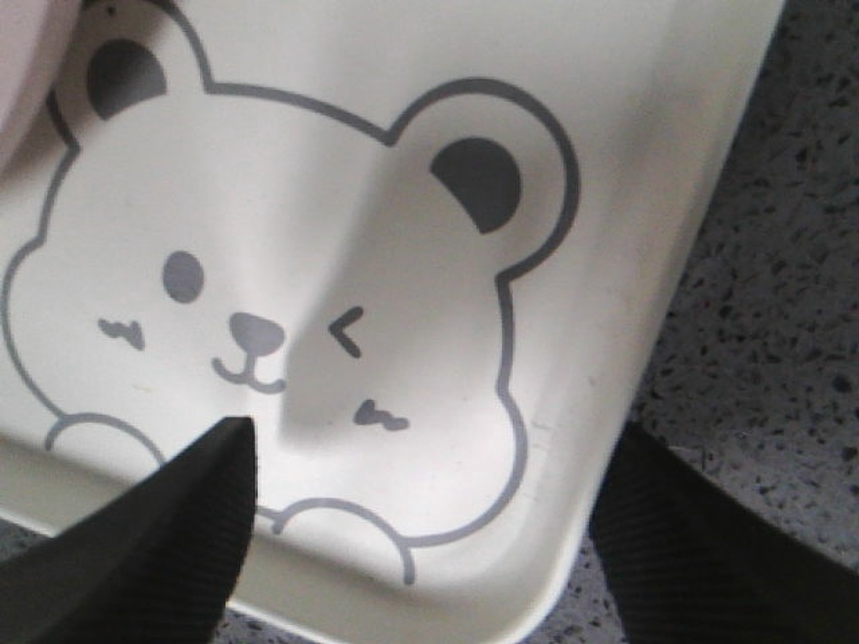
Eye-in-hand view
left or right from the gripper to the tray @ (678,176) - right
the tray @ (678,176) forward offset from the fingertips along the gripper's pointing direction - 0.5in
